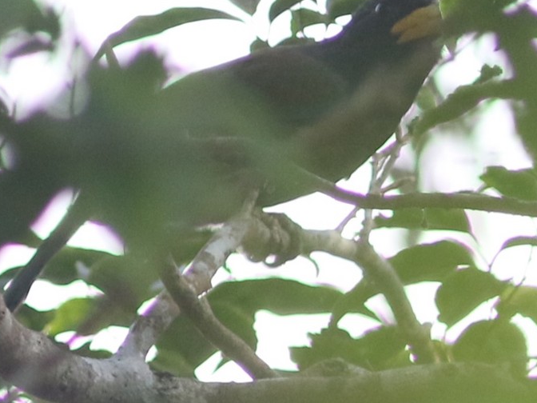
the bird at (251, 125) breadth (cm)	9.1
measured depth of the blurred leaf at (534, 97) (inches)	34.9
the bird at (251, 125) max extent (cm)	30.5
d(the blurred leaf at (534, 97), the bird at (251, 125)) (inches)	6.3
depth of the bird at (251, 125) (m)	0.880
